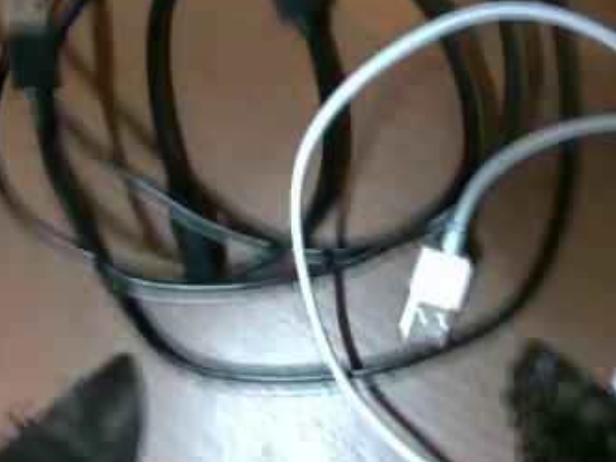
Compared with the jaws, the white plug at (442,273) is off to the right.
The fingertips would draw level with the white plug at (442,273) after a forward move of 72 millimetres.
